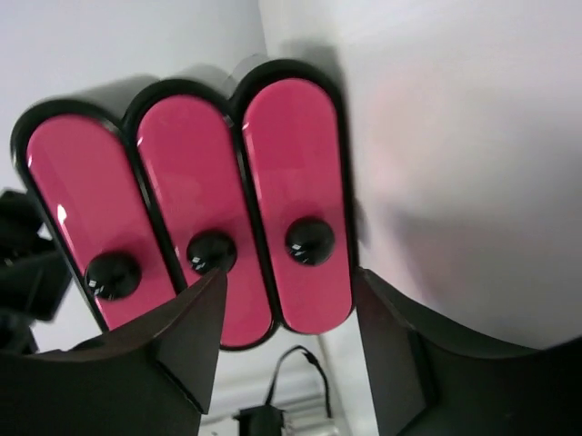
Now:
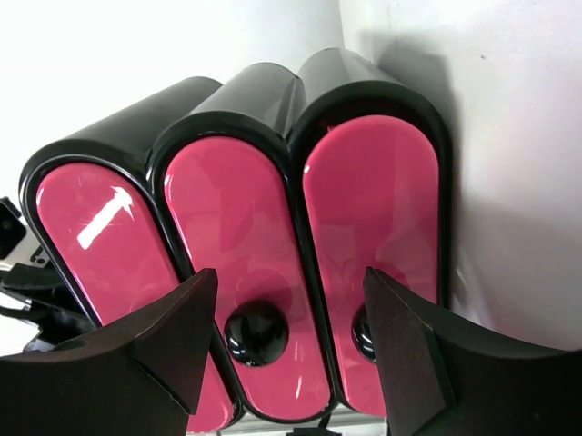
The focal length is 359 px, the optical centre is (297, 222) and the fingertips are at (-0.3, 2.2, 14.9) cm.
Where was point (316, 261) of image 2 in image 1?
[256, 195]
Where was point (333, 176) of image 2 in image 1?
[265, 124]
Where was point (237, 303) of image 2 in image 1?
[195, 232]
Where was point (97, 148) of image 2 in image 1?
[82, 105]
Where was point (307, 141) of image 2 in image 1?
[246, 99]
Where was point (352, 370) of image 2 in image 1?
[287, 285]
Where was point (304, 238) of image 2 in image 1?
[246, 177]
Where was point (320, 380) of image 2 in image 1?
[262, 301]
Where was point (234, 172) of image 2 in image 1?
[192, 123]
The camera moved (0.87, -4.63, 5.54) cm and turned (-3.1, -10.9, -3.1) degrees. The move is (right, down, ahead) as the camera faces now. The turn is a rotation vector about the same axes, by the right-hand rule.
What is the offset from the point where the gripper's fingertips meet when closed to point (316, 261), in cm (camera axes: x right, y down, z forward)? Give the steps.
Match in image 1: (256, 195)
Lens distortion: small
With the camera's turn undone = (256, 195) rotated by (3.1, 10.9, 3.1) degrees = (327, 175)
Parallax in y = 175 - 261 = -86 px
Pixels from centre = 175 - 222 = -47 px
Depth = (focal length * move down - pixels from centre * move ahead) / parallax = (359 * (-4.63) - (-47) * 5.54) / (-86) = (-1662.17 - (-260.38)) / (-86) = -1401.79 / (-86) = 16.3 cm
Right of the camera = (x - centre x) * depth / focal length = (316 - 297) * 16.3 / 359 = 0.9 cm
Down from the camera = (y - centre y) * depth / focal length = (261 - 222) * 16.3 / 359 = 1.8 cm
From the fingertips = (right, down, depth) - fingertips = (0.9, 1.8, 16.3) - (-0.3, 2.2, 14.9) = (1.2, -0.4, 1.4) cm
Between the fingers? maybe
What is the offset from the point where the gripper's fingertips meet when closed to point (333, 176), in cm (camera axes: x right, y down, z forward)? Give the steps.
Match in image 1: (265, 124)
Lens distortion: small
With the camera's turn undone = (265, 124) rotated by (3.1, 10.9, 3.1) degrees = (340, 103)
Parallax in y = 103 - 176 = -73 px
Pixels from centre = 103 - 222 = -119 px
Depth = (focal length * move down - pixels from centre * move ahead) / parallax = (359 * (-4.63) - (-119) * 5.54) / (-73) = (-1662.17 - (-659.26)) / (-73) = -1002.91 / (-73) = 13.7 cm
Right of the camera = (x - centre x) * depth / focal length = (333 - 297) * 13.7 / 359 = 1.4 cm
Down from the camera = (y - centre y) * depth / focal length = (176 - 222) * 13.7 / 359 = -1.8 cm
From the fingertips = (right, down, depth) - fingertips = (1.4, -1.8, 13.7) - (-0.3, 2.2, 14.9) = (1.7, -4.0, -1.2) cm
Between the fingers? no
